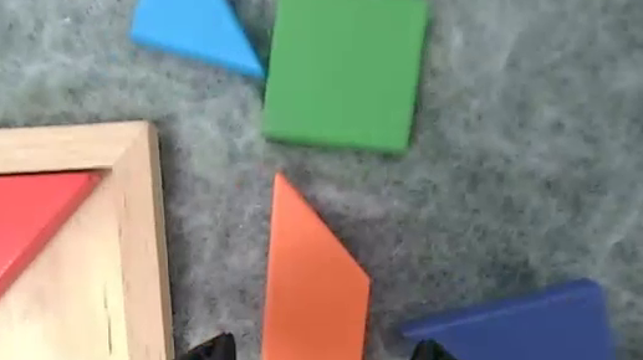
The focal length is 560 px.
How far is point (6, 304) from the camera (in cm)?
14.6
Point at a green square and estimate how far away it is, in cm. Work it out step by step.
Position in the image: (345, 65)
Opposite edges: (269, 58), (420, 77)
Span in pixels = sqrt((420 - 269)^2 + (77 - 58)^2) = 152 px
True span: about 3.5 cm
Depth = focal length * true span / span in pixels = 560 * 3.5 / 152 = 12.9 cm
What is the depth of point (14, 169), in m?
0.14
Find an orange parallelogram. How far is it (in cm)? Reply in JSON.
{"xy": [315, 308], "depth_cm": 13.6}
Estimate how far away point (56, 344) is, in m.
0.15
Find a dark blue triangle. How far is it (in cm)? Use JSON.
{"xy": [541, 345], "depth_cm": 13.8}
